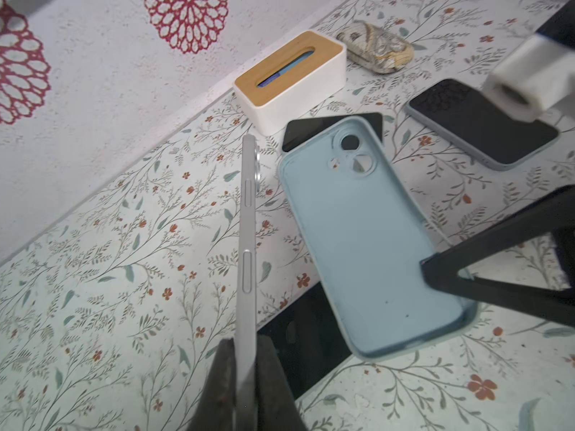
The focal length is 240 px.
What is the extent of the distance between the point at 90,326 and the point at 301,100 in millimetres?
488

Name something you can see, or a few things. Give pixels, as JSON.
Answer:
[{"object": "white phone", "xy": [248, 223]}]

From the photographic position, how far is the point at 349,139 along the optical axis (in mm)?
211

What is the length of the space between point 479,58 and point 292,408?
530 millimetres

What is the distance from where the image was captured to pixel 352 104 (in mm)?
433

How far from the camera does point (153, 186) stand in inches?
17.64

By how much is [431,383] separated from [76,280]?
526 millimetres

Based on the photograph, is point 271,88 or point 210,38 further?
point 210,38

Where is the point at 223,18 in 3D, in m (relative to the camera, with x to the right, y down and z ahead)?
(-0.138, -0.391, 0.493)

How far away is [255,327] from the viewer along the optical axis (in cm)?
8.3

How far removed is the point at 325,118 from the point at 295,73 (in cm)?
9.0

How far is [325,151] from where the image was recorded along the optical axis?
0.674 ft

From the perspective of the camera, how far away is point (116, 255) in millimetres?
389

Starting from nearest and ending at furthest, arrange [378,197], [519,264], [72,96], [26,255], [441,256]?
1. [441,256]
2. [378,197]
3. [519,264]
4. [72,96]
5. [26,255]

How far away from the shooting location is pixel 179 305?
320 millimetres

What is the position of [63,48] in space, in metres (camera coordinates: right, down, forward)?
(-0.375, -0.263, 0.346)

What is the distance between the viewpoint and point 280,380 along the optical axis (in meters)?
0.071

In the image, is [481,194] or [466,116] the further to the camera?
[466,116]
